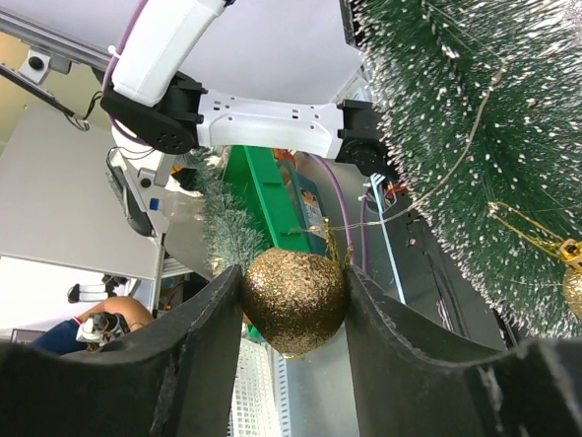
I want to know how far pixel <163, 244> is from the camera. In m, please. 2.230
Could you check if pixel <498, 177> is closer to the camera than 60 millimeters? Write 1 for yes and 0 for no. 0
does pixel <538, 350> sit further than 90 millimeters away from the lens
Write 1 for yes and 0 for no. 0
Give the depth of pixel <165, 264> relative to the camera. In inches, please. 92.4
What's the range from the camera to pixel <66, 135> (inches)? 91.3
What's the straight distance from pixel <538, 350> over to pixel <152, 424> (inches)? 2.2
